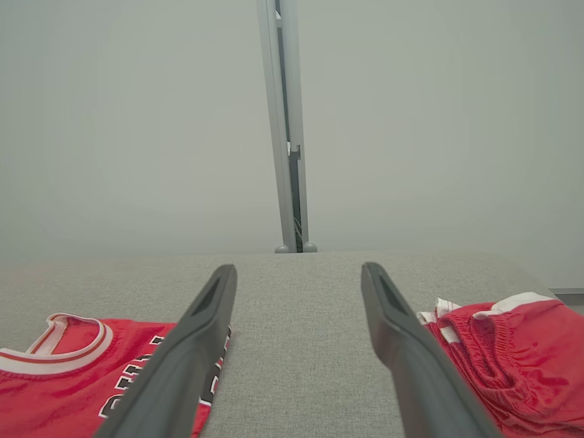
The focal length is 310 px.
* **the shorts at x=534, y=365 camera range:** 26cm.
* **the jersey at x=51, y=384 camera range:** 26cm.
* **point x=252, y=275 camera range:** 47cm.
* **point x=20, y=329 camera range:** 39cm.
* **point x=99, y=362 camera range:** 30cm.
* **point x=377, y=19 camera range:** 60cm.
